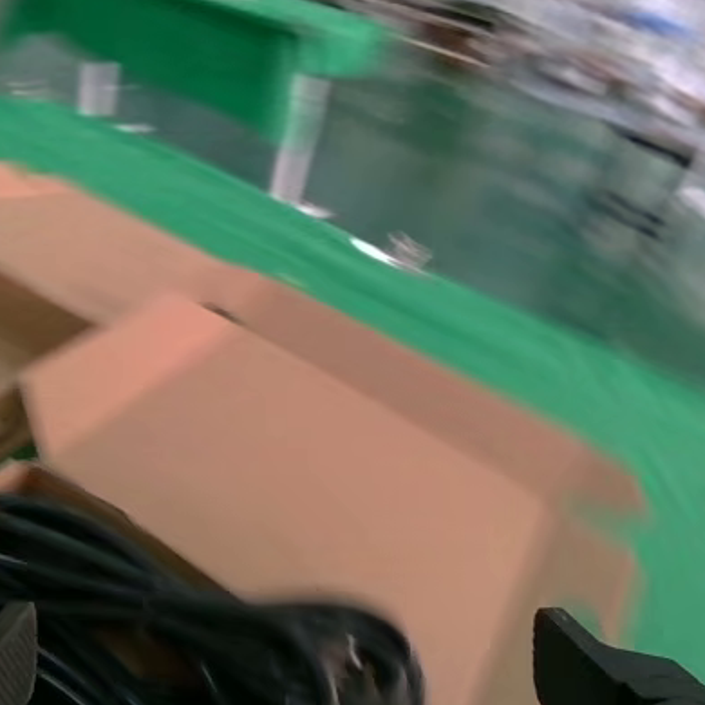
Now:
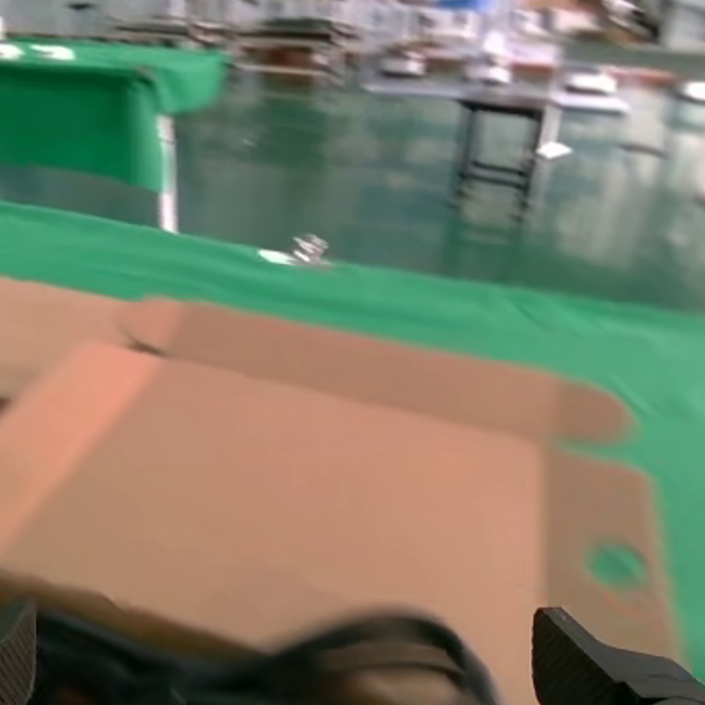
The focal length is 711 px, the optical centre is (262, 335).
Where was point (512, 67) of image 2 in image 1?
[677, 100]
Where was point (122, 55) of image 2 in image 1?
[278, 4]
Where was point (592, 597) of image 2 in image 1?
hidden
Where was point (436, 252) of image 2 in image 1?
[545, 276]
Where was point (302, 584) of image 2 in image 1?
[295, 555]
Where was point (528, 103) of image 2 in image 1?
[678, 143]
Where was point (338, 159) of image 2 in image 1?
[470, 155]
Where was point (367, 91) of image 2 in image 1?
[518, 90]
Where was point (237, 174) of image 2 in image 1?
[363, 145]
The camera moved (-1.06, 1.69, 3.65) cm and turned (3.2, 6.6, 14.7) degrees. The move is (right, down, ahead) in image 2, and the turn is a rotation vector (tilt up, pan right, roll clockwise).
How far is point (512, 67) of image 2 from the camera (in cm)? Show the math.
Same point in image 1: (677, 100)
Lens distortion: small
With the camera's turn undone = (677, 100) rotated by (-3.2, -6.6, -14.7) degrees = (506, 74)
Parallax in y = 74 - 67 = 7 px, too small to triangulate
Depth by eye ≈ 483.5 cm
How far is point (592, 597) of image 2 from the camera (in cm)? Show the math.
Same point in image 1: hidden, so can't triangulate
Depth by eye ≈ 28.9 cm
